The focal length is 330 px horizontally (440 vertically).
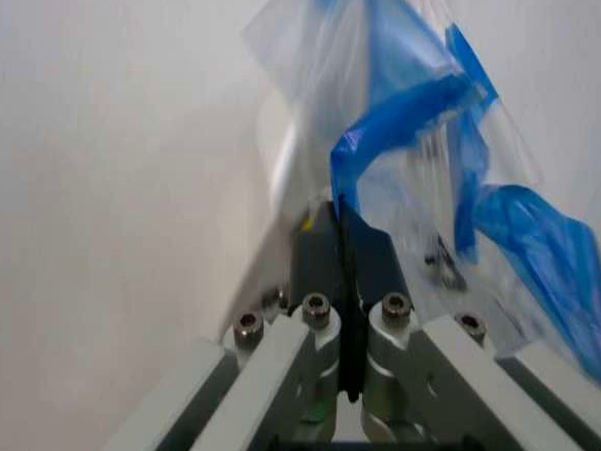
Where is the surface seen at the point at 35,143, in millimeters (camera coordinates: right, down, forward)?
(-213, -49, 269)

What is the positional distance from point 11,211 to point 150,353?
15.4cm

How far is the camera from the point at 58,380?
1.081 ft

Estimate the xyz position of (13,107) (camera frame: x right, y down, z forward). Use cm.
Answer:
(-22.2, -6.8, 25.9)

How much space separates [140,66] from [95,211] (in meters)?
0.104

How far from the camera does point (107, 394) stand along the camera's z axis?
348mm

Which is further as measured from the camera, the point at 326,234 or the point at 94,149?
the point at 94,149

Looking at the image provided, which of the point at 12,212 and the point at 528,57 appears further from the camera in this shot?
the point at 528,57

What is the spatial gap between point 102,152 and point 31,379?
0.604 ft

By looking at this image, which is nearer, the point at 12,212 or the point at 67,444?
the point at 12,212

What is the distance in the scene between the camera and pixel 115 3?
0.846ft

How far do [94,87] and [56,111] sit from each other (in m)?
0.033

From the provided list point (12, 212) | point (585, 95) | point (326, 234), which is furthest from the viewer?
point (585, 95)

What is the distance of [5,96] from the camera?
10.06 inches

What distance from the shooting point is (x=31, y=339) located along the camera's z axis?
0.312m

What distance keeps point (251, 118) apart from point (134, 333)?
0.653 ft

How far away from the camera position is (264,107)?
0.311 metres

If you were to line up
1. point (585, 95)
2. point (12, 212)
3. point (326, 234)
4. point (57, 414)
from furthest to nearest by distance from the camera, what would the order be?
point (585, 95), point (57, 414), point (12, 212), point (326, 234)

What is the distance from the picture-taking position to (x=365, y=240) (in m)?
0.115

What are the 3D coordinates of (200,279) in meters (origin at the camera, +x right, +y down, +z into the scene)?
(-0.101, 0.041, 0.341)

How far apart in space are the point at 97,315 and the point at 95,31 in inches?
7.57

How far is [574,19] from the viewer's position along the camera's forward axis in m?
0.377

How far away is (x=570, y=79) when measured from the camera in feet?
1.312
